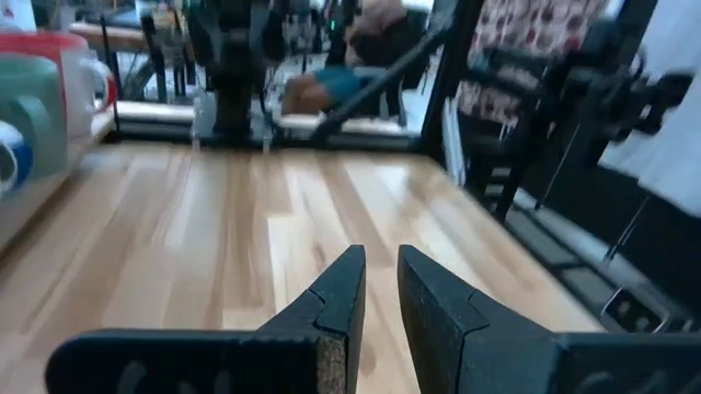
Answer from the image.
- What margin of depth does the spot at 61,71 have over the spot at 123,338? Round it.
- approximately 13 inches
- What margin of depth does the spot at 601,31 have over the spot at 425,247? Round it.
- approximately 7 inches
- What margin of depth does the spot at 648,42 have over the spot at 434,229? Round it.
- approximately 52 inches
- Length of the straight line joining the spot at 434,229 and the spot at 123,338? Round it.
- approximately 18 inches
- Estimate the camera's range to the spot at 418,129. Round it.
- approximately 27 inches
